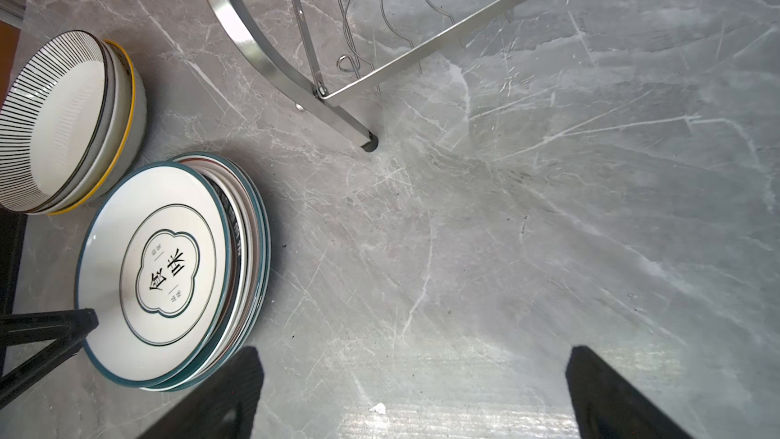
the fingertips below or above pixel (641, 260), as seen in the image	below
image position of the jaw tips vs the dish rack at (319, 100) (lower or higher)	lower
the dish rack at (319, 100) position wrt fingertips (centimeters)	left 6.9; up 4.8; forward 14.3
